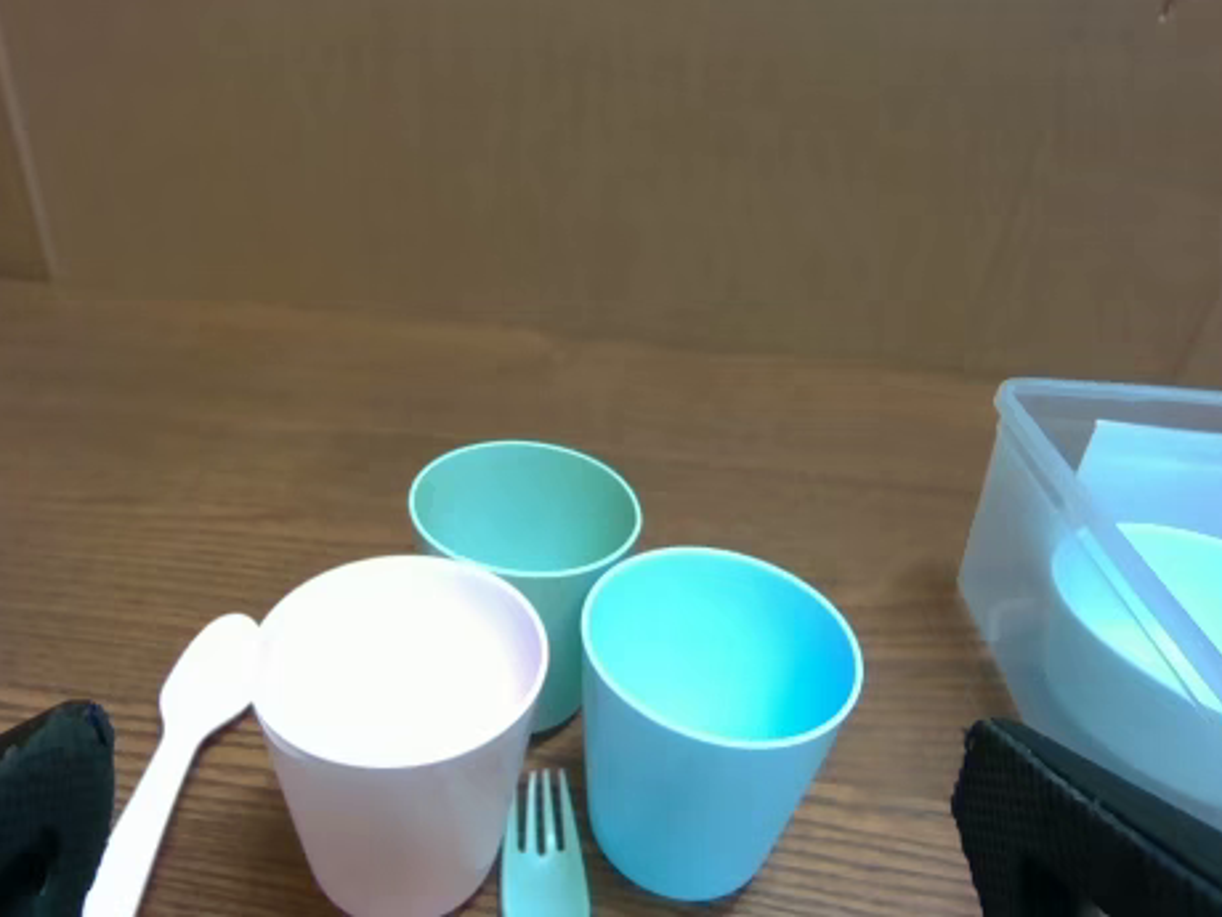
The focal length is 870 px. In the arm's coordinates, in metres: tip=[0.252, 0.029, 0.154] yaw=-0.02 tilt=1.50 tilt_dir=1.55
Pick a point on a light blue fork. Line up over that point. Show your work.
Light blue fork: pixel (543, 878)
Spot straight below the gripper: below the picture
Error right in the picture ≈ 0.013 m
Error up in the picture ≈ 0.090 m
Picture right, in the arm's axes = (cos(yaw), sin(yaw)) = (cos(-0.02), sin(-0.02)) = (1.000, -0.020)
Picture up, in the arm's axes = (-sin(yaw), cos(yaw)) = (0.020, 1.000)
Move = error right × picture right + error up × picture up = 0.013 × (1.000, -0.020) + 0.090 × (0.020, 1.000) = (0.015, 0.090) m
Goal = tip + move = (0.252, 0.029) + (0.015, 0.090) = (0.267, 0.119) m
Distance to move = √(0.015² + 0.090²) = 0.091 m
Lined up before the move (within 0.02 m)? 0.091 ≥ 0.02, so no
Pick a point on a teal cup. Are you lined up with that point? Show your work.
Teal cup: pixel (524, 509)
Spot straight below the gripper: below the picture
Error right in the picture ≈ 0.002 m
Error up in the picture ≈ 0.201 m
Picture right, in the arm's axes = (cos(yaw), sin(yaw)) = (cos(-0.02), sin(-0.02)) = (1.000, -0.020)
Picture up, in the arm's axes = (-sin(yaw), cos(yaw)) = (0.020, 1.000)
Move = error right × picture right + error up × picture up = 0.002 × (1.000, -0.020) + 0.201 × (0.020, 1.000) = (0.006, 0.201) m
Goal = tip + move = (0.252, 0.029) + (0.006, 0.201) = (0.258, 0.230) m
Distance to move = √(0.006² + 0.201²) = 0.201 m
Lined up (within 0.02 m)? 0.201 ≥ 0.02, so no
